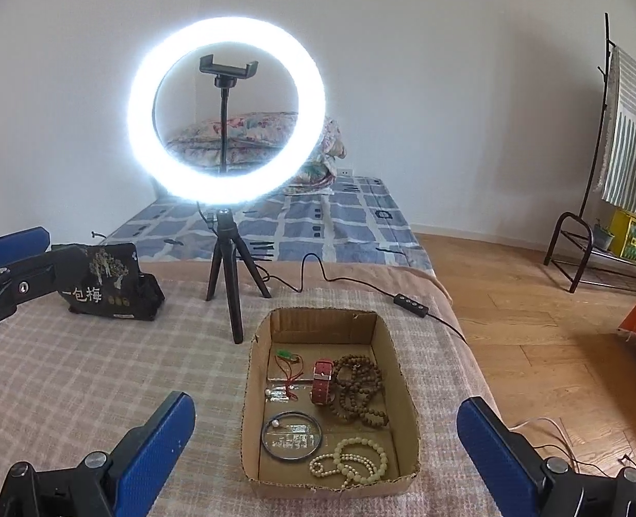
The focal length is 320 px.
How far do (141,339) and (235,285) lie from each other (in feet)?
0.62

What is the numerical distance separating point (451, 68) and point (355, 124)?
0.63 metres

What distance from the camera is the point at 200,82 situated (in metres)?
1.45

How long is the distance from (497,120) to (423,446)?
5.872 ft

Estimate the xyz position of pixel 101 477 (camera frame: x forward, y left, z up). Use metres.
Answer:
(0.051, 0.055, -0.052)

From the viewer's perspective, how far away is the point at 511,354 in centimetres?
91.8

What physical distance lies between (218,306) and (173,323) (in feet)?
0.29

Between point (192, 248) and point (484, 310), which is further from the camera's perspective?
point (484, 310)

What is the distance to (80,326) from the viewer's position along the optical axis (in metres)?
0.47

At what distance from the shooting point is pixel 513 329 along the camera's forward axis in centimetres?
104.5

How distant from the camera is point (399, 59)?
54.59 inches

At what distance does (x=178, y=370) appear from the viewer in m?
0.41

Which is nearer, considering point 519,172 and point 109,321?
point 109,321

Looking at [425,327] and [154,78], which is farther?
[425,327]

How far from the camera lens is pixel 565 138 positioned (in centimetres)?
142.9

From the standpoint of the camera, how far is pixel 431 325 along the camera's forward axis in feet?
1.72

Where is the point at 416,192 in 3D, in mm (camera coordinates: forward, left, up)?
(1738, -561, 389)

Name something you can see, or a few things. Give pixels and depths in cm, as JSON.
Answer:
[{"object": "checked blanket", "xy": [79, 387], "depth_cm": 34.9}, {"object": "green pendant", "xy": [287, 362], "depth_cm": 42.7}]
